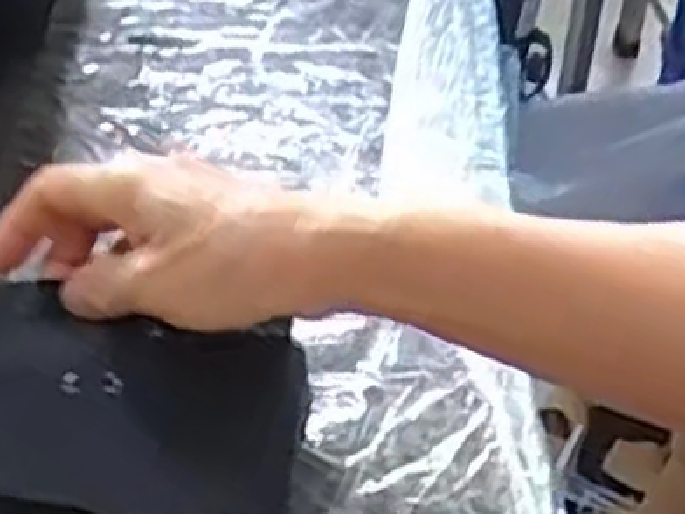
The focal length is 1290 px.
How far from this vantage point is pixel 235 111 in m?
0.63

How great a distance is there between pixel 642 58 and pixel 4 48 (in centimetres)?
121.4

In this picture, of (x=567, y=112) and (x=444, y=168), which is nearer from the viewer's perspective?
(x=444, y=168)

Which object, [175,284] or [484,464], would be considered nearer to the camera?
[175,284]

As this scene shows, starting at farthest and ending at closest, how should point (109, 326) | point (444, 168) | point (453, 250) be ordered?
1. point (444, 168)
2. point (109, 326)
3. point (453, 250)

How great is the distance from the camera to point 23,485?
0.43 meters

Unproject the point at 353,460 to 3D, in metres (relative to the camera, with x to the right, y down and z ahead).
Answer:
(0.004, 0.078, 0.489)

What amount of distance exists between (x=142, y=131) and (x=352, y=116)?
101mm

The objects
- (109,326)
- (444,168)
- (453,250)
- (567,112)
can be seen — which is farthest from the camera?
(567,112)

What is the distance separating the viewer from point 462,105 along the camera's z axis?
620mm

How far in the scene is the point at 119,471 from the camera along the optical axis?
434 mm

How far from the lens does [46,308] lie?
1.557ft

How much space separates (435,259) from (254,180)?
0.19 meters

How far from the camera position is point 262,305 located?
1.412 feet

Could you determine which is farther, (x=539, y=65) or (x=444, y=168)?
(x=539, y=65)

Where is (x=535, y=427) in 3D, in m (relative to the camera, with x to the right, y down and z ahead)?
(0.075, 0.066, 0.500)

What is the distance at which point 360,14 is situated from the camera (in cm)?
67.0

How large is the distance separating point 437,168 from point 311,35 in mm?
113

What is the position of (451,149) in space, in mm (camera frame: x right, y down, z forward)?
(51, -50, 601)

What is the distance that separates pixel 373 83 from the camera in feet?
2.07

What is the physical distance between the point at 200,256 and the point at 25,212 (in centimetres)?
8.7

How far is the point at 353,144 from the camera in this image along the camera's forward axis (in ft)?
1.98

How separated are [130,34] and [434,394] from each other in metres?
0.27
